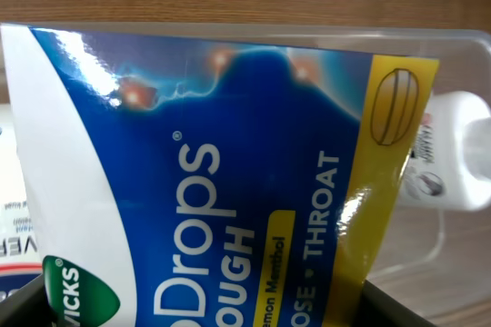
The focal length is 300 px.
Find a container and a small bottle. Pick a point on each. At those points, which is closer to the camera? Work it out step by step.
Container: at (433, 268), depth ≈ 26.6 cm
Small bottle: at (447, 178), depth ≈ 15.1 cm
Depths: 15.1 < 26.6
Closer: small bottle
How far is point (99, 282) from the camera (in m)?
0.06
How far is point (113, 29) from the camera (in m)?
0.20
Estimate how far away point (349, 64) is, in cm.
5.3
